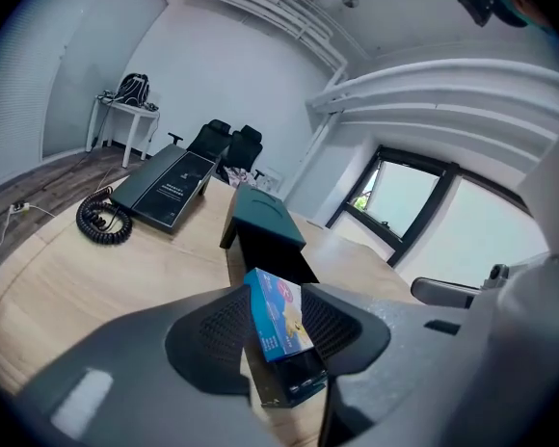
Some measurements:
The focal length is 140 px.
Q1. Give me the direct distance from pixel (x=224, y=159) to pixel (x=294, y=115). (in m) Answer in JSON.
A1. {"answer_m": 1.36}

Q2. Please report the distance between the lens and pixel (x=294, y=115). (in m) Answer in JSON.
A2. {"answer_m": 2.03}

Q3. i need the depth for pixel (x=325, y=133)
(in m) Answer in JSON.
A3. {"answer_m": 1.85}

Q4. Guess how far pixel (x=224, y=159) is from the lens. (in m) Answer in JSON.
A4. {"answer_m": 1.92}

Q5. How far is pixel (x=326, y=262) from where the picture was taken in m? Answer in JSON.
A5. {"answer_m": 0.43}

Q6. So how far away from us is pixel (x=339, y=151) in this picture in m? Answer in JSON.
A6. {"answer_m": 1.76}

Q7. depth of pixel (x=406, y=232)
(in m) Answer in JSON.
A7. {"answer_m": 1.05}

